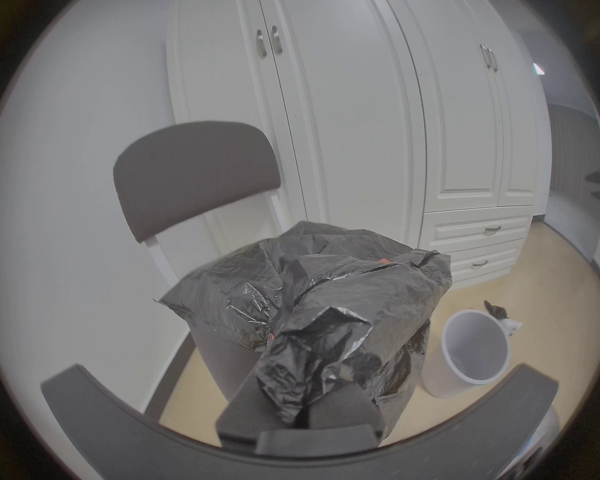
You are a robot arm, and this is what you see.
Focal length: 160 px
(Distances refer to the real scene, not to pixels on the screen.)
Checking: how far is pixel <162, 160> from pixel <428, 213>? Estimated: 742 mm.
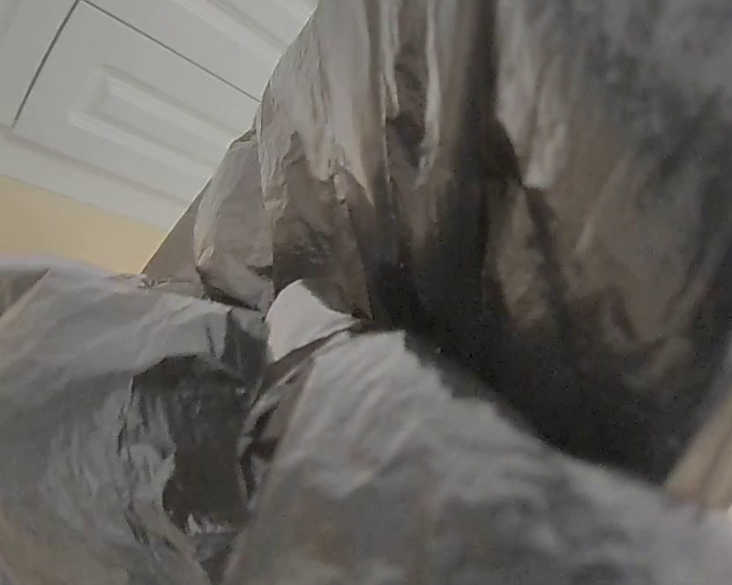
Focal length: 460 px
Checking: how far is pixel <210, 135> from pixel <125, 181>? Estimated: 131 mm.
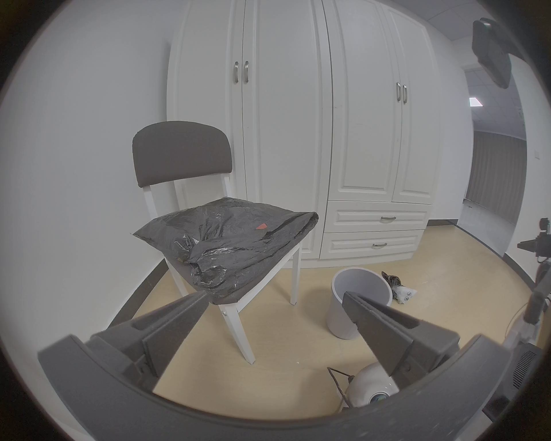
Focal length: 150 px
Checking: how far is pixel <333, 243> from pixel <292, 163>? Estimated: 497 mm.
